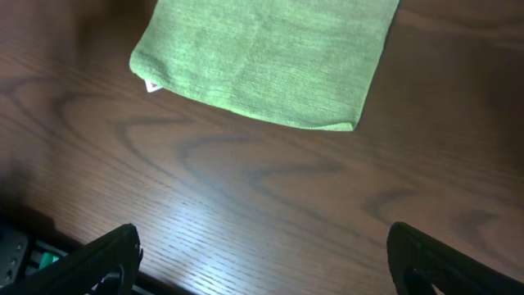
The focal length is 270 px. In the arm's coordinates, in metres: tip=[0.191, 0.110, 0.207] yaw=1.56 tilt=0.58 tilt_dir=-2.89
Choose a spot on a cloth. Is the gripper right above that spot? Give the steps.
Cloth: at (270, 58)
Going straight down, the gripper lands at: (292, 200)
Error right in the picture ≈ -0.025 m
Error up in the picture ≈ 0.173 m
Picture right, in the arm's axes = (cos(yaw), sin(yaw)) = (cos(1.56), sin(1.56)) = (0.011, 1.000)
Picture up, in the arm's axes = (-sin(yaw), cos(yaw)) = (-1.000, 0.011)
Move = error right · picture right + error up · picture up = -0.025 · (0.011, 1.000) + 0.173 · (-1.000, 0.011) = (-0.173, -0.023) m
New position = tip + move = (0.191, 0.110) + (-0.173, -0.023) = (0.018, 0.087) m
Distance to move = √((-0.173)² + (-0.023)²) = 0.175 m
Lined up (within 0.02 m)? 0.175 ≥ 0.02, so no
